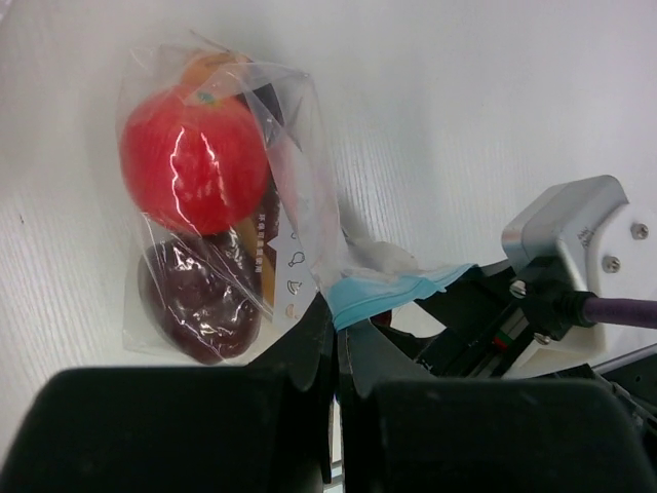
Q1. How far away does the surface at (539,69) sit from the point where this was shot, in centimetres? No need to be exact. Leave out the unit.
A1. 36

Q2. At what distance from the camera does the surface at (45,312) appear, in centimetres? No need to be exact. Leave out the unit.
A2. 29

Q3. Find the distance between the surface at (522,88) and the camera. [centimetres] No need to be exact. Leave out the unit.
A3. 36

Q4. Depth to the surface at (157,448), please. [centimetres] No need to be exact. Leave out the unit.
A4. 3

Q5. Of the surface at (124,105) and the surface at (409,32), which one is farther from the camera?
A5. surface at (409,32)

Q6. How far into the scene is the surface at (327,86), counting from the camera, in centimetres? No need to be exact. Leave out the unit.
A6. 31

